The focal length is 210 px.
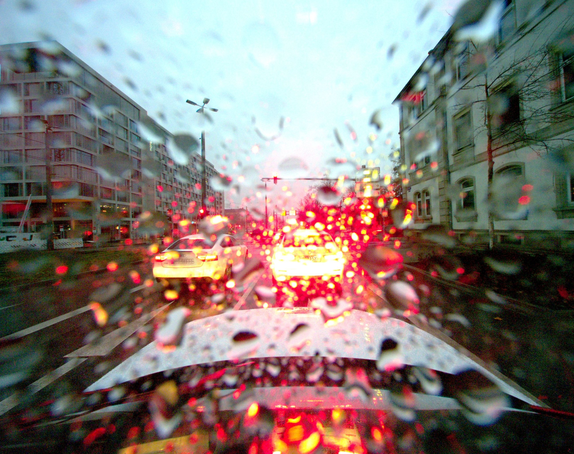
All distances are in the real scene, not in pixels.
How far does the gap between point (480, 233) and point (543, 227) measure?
2811 millimetres

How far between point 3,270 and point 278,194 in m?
61.6

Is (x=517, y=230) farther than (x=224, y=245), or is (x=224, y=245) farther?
(x=517, y=230)

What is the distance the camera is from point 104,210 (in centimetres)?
2077

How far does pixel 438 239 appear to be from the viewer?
14.2 m

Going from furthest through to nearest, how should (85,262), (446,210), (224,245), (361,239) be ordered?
1. (446,210)
2. (85,262)
3. (224,245)
4. (361,239)

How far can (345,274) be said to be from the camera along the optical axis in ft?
16.0

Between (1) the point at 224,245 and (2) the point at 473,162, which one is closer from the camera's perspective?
(1) the point at 224,245

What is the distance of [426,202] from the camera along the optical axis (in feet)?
51.4

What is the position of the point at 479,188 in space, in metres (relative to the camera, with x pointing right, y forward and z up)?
(9.78, 11.15, 1.88)

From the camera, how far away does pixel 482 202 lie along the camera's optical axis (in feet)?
36.1

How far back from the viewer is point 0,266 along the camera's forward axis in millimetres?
10303

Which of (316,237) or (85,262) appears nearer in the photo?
(316,237)

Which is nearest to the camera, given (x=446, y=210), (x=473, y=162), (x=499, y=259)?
(x=499, y=259)

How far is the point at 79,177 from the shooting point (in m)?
41.0

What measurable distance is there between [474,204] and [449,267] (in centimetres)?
760

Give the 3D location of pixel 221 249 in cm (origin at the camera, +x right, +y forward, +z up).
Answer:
(-189, 583, -64)

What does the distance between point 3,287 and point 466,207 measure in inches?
749

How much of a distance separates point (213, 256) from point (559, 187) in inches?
477

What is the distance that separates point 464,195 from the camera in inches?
490

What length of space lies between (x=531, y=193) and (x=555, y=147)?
5.75ft

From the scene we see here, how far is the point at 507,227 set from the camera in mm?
9720

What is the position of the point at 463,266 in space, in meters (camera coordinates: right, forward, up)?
(4.81, 6.00, -1.11)
